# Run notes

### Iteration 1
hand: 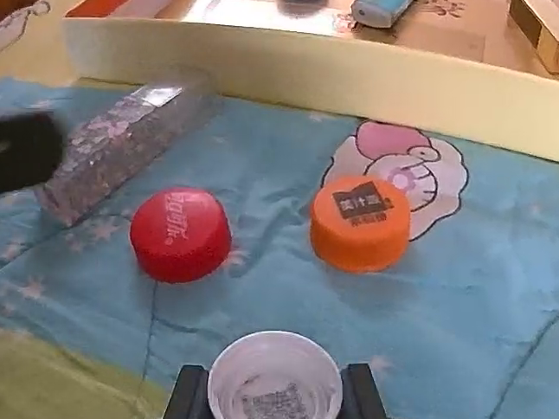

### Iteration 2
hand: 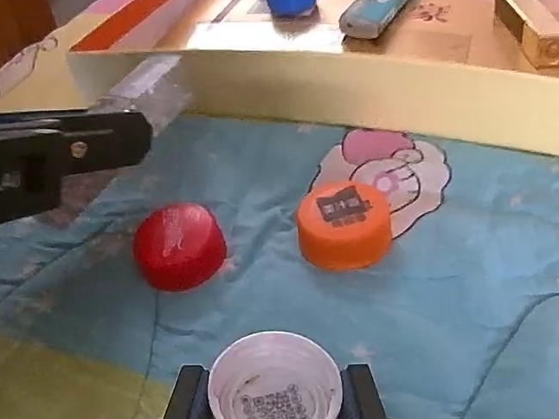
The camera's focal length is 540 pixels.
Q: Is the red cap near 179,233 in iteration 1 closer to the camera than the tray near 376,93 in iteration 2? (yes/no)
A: yes
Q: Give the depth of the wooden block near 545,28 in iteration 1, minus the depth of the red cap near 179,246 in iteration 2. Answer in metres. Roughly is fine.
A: 0.05 meters
